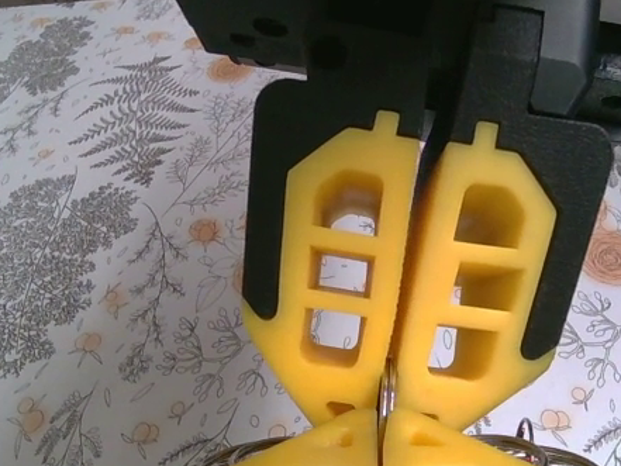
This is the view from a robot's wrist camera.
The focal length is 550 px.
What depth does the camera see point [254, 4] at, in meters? 0.097m
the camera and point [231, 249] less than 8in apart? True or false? false
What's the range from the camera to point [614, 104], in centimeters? 11.0cm
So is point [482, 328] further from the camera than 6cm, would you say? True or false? true
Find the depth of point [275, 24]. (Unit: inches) 4.1in
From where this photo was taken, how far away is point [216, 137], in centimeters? 42.0cm
